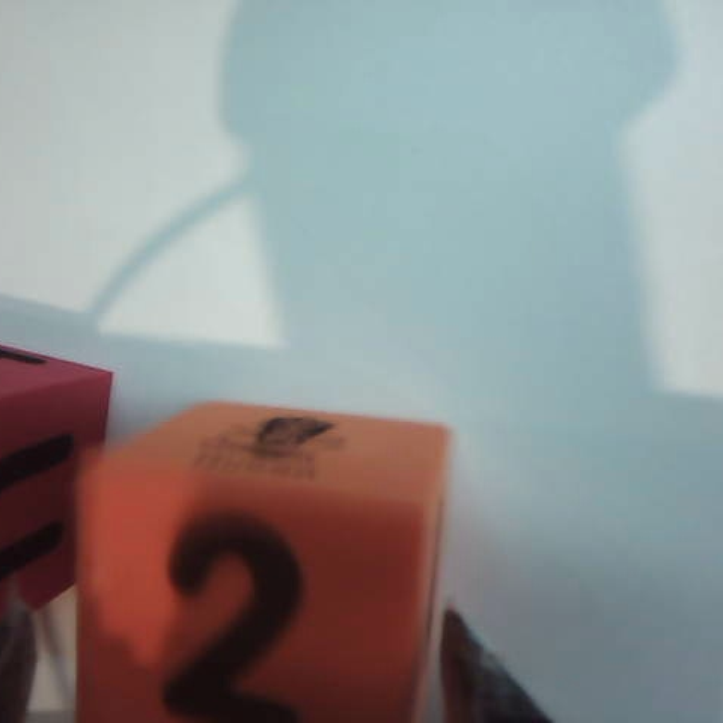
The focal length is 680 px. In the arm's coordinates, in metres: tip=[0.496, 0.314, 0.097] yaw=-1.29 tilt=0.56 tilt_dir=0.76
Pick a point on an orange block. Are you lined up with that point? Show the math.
Orange block: at (262, 559)
Going straight down, the gripper lands at: (235, 625)
Offset right in the image ≈ 0.005 m
Offset up in the image ≈ 0.010 m
Image right, in the arm's axes = (cos(yaw), sin(yaw)) = (cos(-1.29), sin(-1.29)) = (0.277, -0.961)
Image up, in the arm's axes = (-sin(yaw), cos(yaw)) = (0.961, 0.277)
Move = offset right × image right + offset up × image up = 0.005 × (0.277, -0.961) + 0.010 × (0.961, 0.277) = (0.011, -0.002) m
New position = tip + move = (0.496, 0.314) + (0.011, -0.002) = (0.507, 0.312) m
Distance to move = √(0.011² + (-0.002)²) = 0.011 m
Lined up (within 0.02 m)? 0.011 < 0.02, so yes
